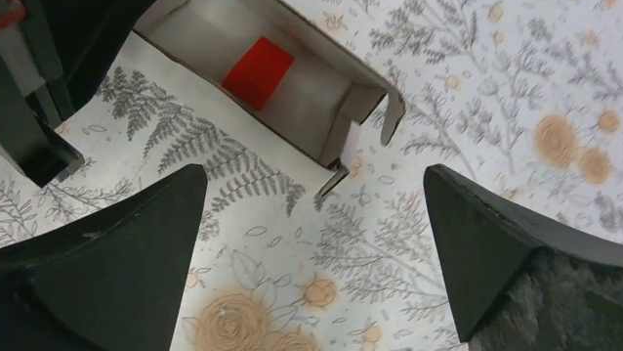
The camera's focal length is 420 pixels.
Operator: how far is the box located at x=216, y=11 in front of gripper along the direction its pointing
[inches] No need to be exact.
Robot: 5 inches
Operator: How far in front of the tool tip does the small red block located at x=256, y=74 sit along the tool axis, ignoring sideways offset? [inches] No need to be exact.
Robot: 3 inches
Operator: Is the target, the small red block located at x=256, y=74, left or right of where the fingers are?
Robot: left
